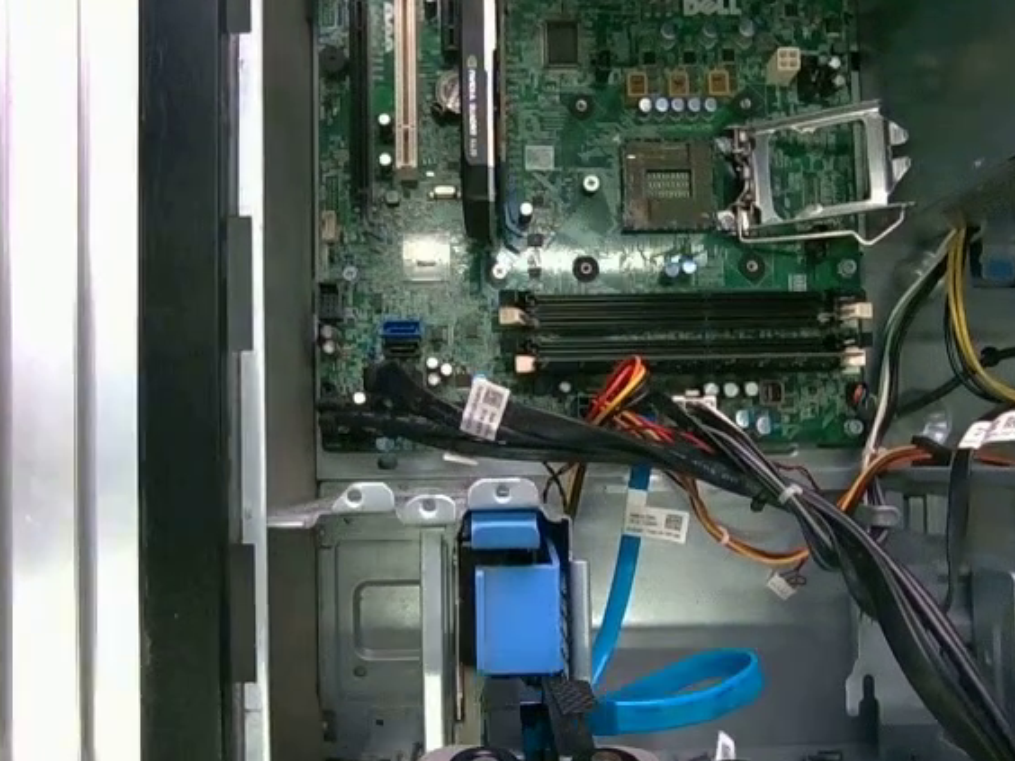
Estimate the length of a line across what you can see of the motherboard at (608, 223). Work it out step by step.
Actual size ≈ 23.2 cm
Edge pixels: (319, 223), (846, 223)
Size in the image = 846 - 319 = 527 px
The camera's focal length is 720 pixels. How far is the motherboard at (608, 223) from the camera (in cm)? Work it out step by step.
Depth = focal length × actual size / size in the image = 720 × 23.2 / 527 = 31.7 cm
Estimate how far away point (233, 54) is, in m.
0.167
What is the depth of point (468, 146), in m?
0.253
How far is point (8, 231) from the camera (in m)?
0.337
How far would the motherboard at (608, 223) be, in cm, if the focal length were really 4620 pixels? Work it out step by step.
Depth = focal length × actual size / size in the image = 4620 × 23.2 / 527 = 203.4 cm
